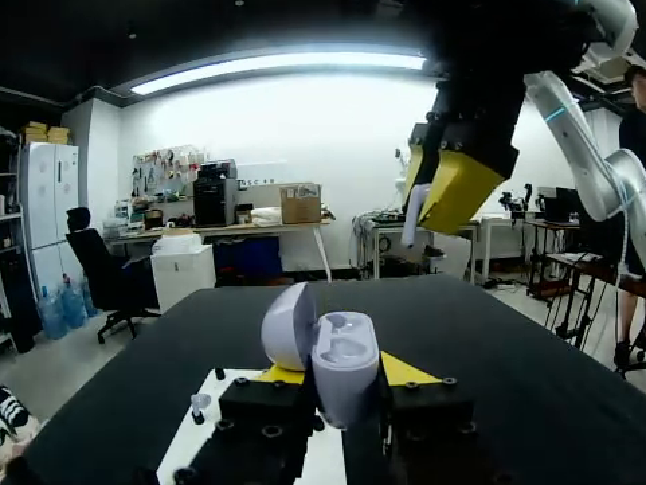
Query: How much distance separates the camera from the point at <275, 87>? In cm, please.
Result: 294cm.
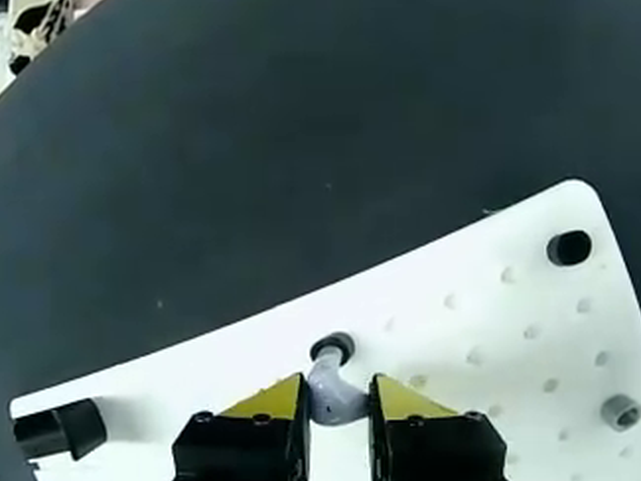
Query: How much distance separates the camera from the point at <241, 249>? In cm, please.
Result: 15cm.
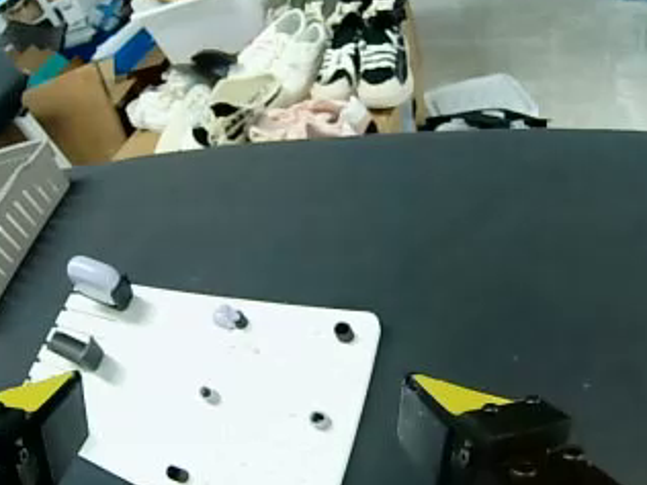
Query: How much distance separates the camera from the point at <117, 393>? In cm, please.
Result: 30cm.
